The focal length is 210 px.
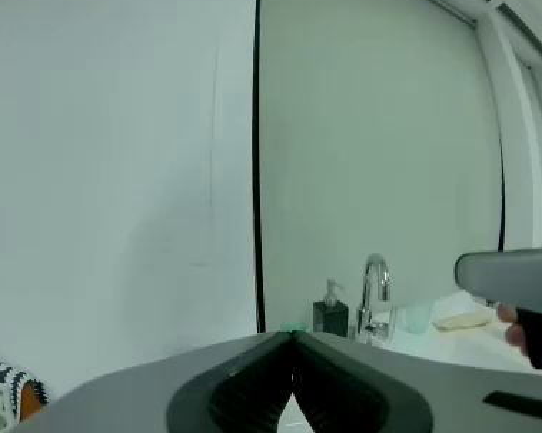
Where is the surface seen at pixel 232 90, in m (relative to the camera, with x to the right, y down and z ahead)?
(-0.104, -0.327, 0.521)

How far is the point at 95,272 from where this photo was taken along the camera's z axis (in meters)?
0.472

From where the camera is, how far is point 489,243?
914 mm

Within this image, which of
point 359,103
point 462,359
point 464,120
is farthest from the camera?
point 464,120

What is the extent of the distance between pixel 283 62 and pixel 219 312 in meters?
0.860

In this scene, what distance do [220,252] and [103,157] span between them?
1.272 feet

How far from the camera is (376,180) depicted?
763mm

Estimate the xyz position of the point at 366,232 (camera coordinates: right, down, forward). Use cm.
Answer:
(35.5, 5.7, 75.0)

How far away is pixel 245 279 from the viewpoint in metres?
0.521

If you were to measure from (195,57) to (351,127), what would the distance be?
56.9 cm

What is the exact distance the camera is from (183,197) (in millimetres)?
505

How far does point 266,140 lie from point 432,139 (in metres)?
0.781

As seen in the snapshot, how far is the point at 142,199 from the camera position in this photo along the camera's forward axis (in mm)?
491

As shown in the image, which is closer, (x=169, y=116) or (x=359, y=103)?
(x=169, y=116)

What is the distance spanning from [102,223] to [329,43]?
101.9cm

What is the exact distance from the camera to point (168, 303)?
1.635ft

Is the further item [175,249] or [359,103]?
[359,103]

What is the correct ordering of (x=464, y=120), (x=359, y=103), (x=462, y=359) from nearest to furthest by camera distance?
(x=462, y=359)
(x=359, y=103)
(x=464, y=120)

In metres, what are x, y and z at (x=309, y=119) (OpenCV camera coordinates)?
(0.132, -0.346, 0.721)

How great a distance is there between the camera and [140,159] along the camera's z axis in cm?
49.0

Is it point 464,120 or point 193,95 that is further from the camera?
point 464,120

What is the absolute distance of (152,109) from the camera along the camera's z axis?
49.3 centimetres

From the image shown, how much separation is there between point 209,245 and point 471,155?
1.354 metres
